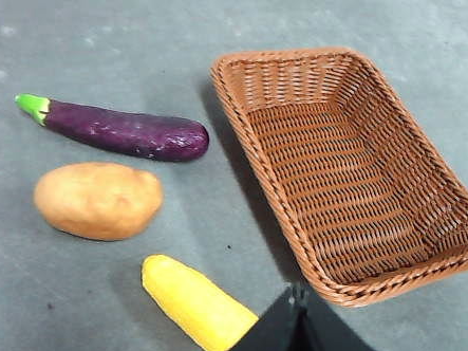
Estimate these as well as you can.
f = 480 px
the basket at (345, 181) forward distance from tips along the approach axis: 371 mm
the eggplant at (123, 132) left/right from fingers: left: 160 mm
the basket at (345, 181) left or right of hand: right
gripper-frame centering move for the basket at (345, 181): right: 49 mm / down: 84 mm
